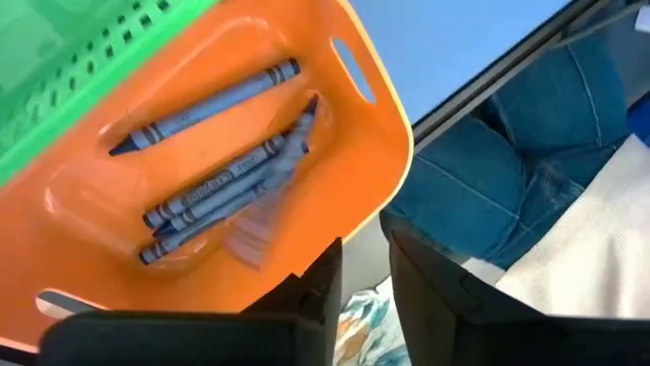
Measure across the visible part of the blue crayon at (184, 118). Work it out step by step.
Real size ≈ 9.5 cm
Edge pixels: (110, 153), (297, 66)
Size in the image = √((297 − 110)² + (153 − 66)²) = 206 px
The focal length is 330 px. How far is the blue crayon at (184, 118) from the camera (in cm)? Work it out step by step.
Depth = focal length × real size ÷ size in the image = 330 × 9.5 ÷ 206 = 15.2 cm
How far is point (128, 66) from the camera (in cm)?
8.6
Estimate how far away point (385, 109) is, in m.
0.144
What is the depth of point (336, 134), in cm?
18.2
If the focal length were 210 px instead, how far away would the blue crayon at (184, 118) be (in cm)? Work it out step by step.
Depth = focal length × real size ÷ size in the image = 210 × 9.5 ÷ 206 = 9.7 cm
